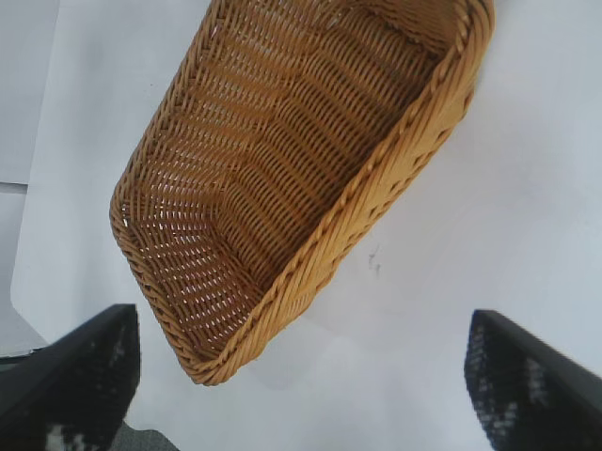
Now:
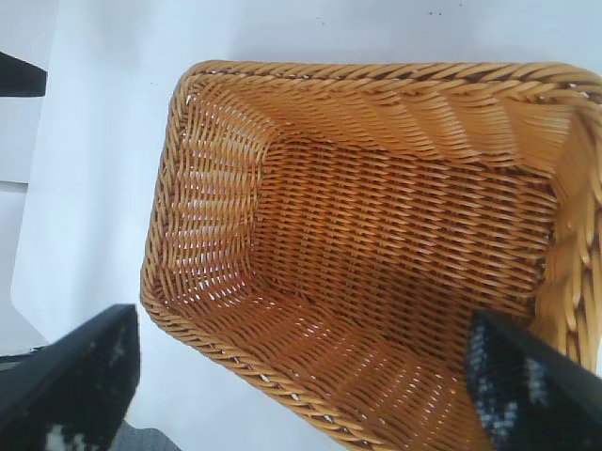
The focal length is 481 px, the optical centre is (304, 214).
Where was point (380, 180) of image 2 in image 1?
hidden
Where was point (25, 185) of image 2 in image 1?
[25, 186]
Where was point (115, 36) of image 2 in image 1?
[114, 37]
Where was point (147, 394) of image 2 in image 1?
[146, 395]
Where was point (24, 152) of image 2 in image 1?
[24, 153]
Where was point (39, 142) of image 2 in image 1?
[39, 143]
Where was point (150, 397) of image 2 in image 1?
[149, 399]
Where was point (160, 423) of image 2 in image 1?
[159, 424]
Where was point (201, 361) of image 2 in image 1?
hidden
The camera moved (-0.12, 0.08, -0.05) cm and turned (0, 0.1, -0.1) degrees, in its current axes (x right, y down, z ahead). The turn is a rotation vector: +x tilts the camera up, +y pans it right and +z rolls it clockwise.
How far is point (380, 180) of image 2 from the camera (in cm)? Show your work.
In image 1: hidden, so can't triangulate
Depth ≈ 34.3 cm
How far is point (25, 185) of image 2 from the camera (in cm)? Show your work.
In image 1: (25, 186)
Lens distortion: small
With the camera's turn undone = (25, 186) rotated by (0, -0.1, 0.1) degrees = (24, 185)
Disparity in x = 24 - 25 = -1 px, too small to triangulate
Depth ≈ 71.4 cm
